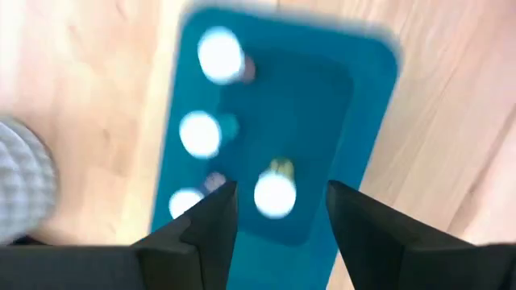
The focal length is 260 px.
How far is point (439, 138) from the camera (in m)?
0.200
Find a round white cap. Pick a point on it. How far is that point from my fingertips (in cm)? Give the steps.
Where the fingertips would meet: at (284, 193), depth: about 11.0 cm
Round white cap: at (199, 128), depth: about 16.5 cm
Ahead = object depth - fingertip depth = 16.5 - 11.0 = 5.5 cm
Right of the fingertips: about -4.8 cm
Down from the fingertips: about -3.1 cm
Distance = sqrt(ahead^2 + right^2 + down^2) = sqrt(5.5^2 + (-4.8)^2 + (-3.1)^2) = 7.9 cm
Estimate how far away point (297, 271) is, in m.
0.239
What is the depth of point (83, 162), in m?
0.259
